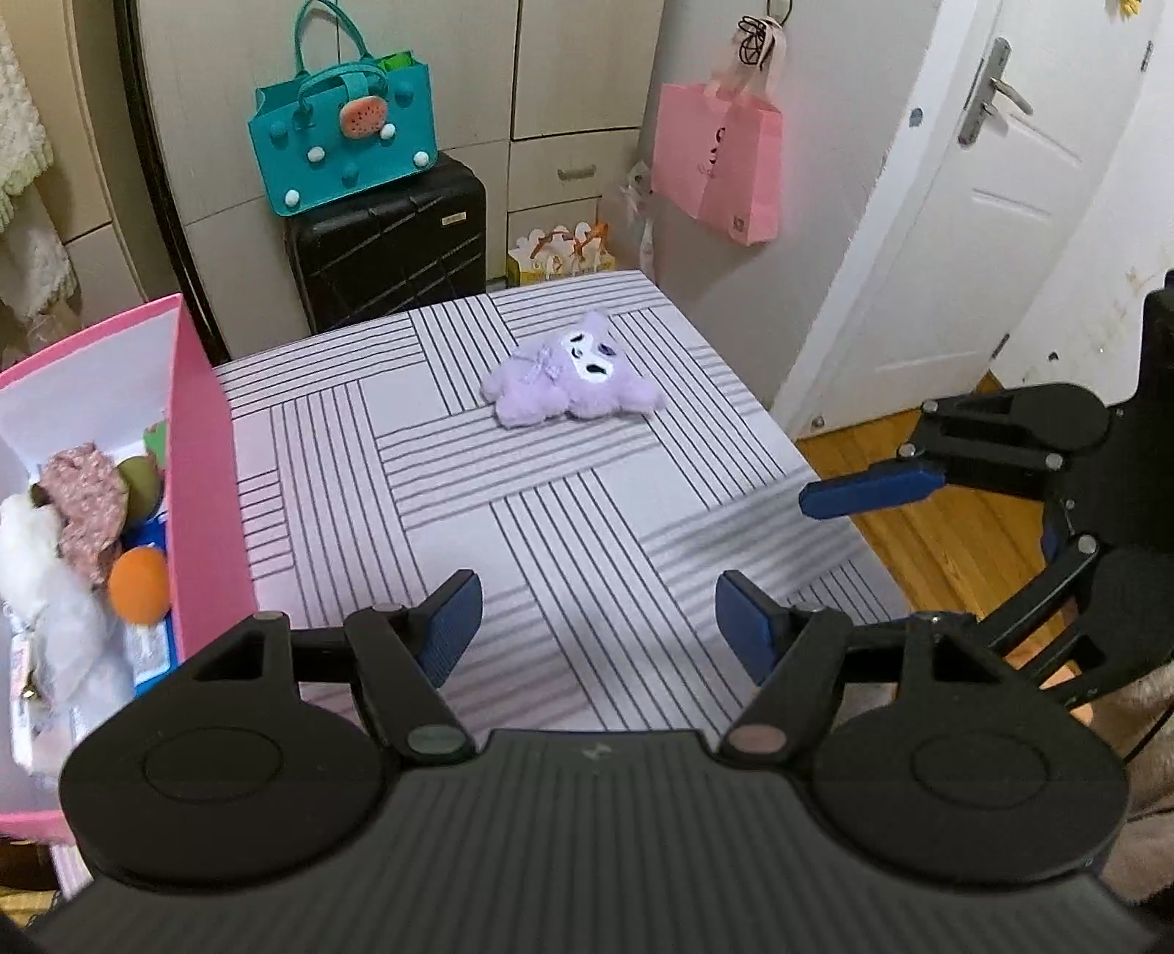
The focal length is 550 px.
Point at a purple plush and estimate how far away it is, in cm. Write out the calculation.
Pixel: (577, 372)
Opposite edges: (499, 421), (627, 359)
Size in the image = √((627 − 499)² + (421 − 359)²) = 142 px
Physical size ≈ 9.9 cm
Depth = focal length × physical size ÷ size in the image = 550 × 9.9 ÷ 142 = 38.3 cm
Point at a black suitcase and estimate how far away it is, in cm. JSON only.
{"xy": [405, 243], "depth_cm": 85.4}
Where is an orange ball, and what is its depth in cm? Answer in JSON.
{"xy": [140, 594], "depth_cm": 20.9}
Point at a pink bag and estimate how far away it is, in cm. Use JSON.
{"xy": [719, 130], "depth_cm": 88.6}
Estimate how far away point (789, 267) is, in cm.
95.0
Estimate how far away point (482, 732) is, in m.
0.249
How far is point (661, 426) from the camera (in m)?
0.393
